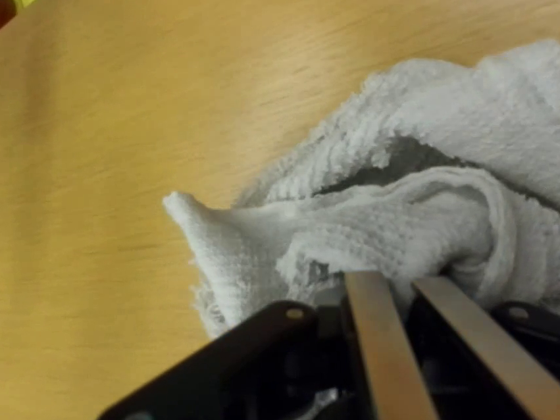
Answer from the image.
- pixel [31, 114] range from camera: 0.381 m.
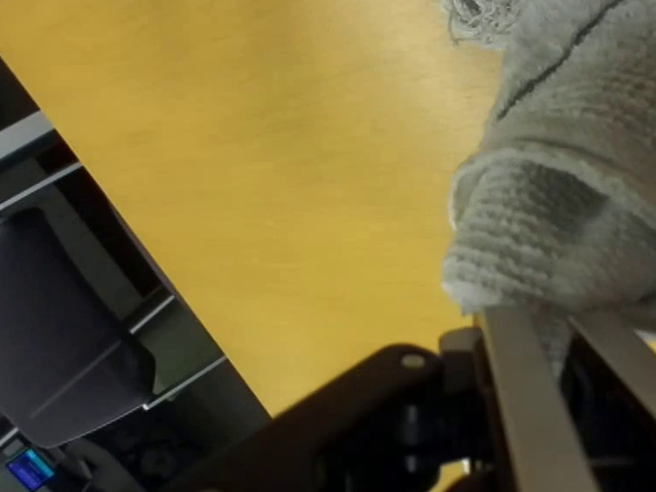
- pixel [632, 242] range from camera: 0.132 m.
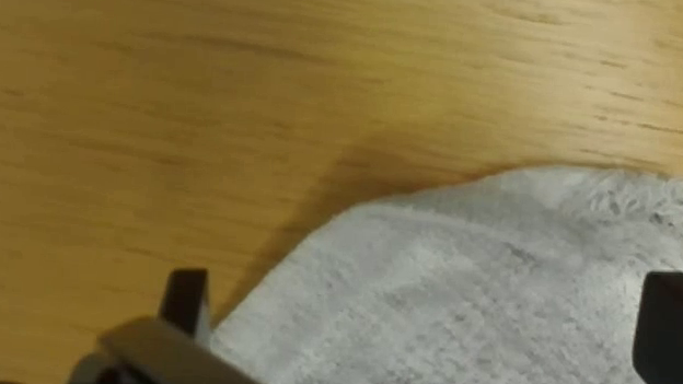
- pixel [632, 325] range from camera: 0.203 m.
